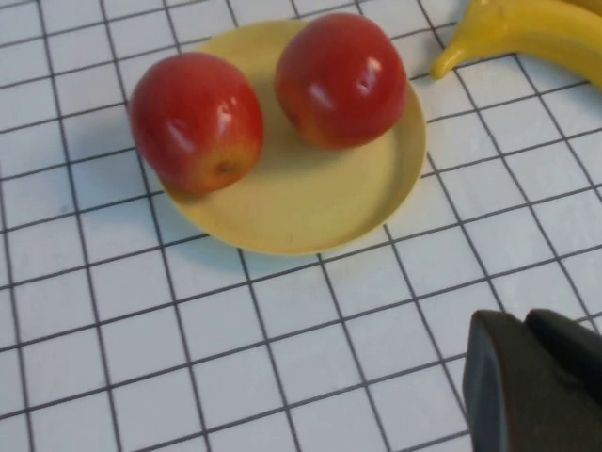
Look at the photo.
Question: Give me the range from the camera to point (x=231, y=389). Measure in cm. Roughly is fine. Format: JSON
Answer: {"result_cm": 33}

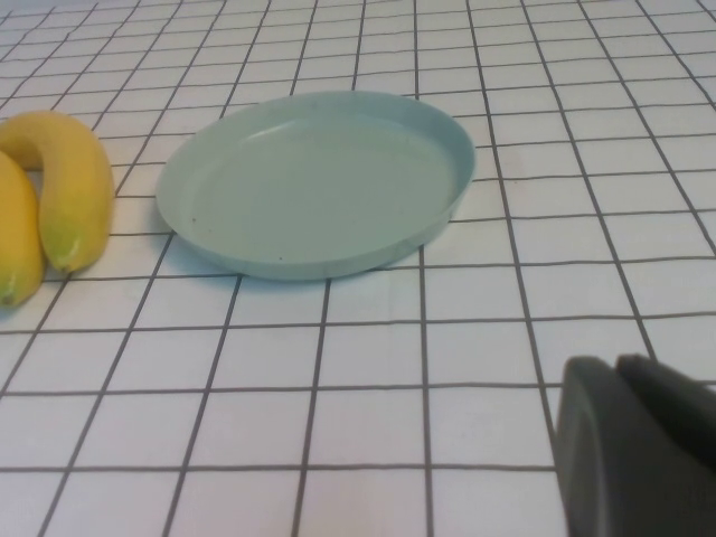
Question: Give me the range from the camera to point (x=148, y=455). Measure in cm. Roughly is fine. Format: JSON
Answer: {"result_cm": 28}

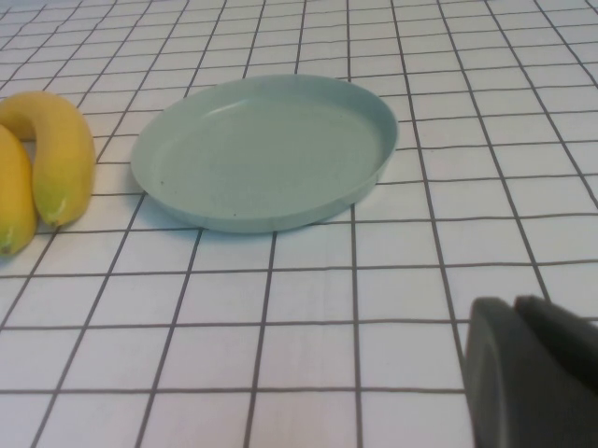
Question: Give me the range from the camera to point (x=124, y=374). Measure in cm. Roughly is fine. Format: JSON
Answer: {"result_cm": 28}

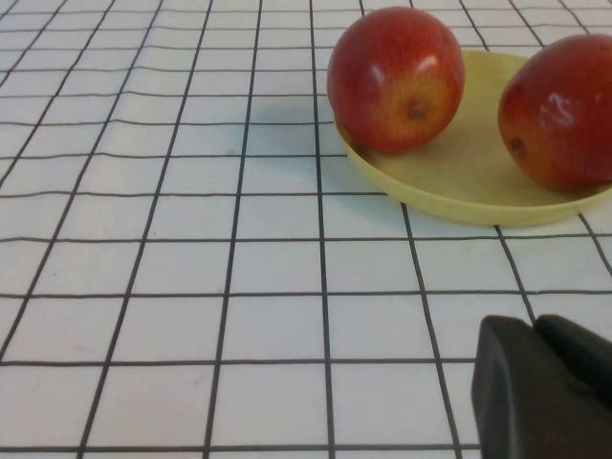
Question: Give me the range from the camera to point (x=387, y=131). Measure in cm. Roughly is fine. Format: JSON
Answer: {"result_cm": 33}

